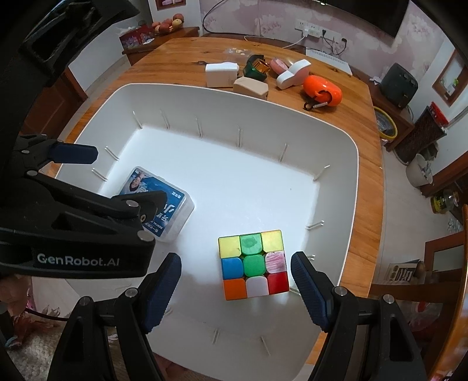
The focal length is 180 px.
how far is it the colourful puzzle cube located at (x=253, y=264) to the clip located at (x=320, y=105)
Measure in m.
0.276 m
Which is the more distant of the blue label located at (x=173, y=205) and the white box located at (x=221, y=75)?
the white box
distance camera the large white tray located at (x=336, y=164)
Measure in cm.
17.7 cm
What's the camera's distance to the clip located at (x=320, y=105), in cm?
24.9 cm
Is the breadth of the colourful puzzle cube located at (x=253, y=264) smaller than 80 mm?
yes
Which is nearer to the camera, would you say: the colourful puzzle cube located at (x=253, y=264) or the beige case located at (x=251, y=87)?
the colourful puzzle cube
